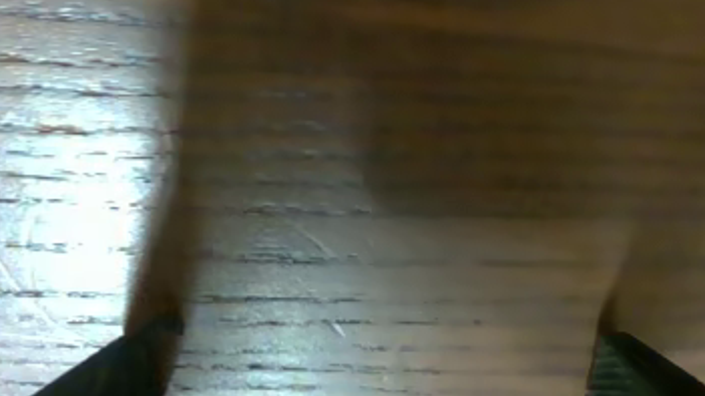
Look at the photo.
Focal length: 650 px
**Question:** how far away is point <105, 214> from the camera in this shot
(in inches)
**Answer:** It's about 3.5 in away.

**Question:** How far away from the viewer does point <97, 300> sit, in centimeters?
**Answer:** Close to 9.5 cm.

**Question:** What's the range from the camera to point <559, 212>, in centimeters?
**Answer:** Somewhere near 8.7 cm.

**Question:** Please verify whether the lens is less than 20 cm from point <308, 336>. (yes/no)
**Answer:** Yes

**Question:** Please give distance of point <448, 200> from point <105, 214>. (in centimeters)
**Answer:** I get 4.6 cm.

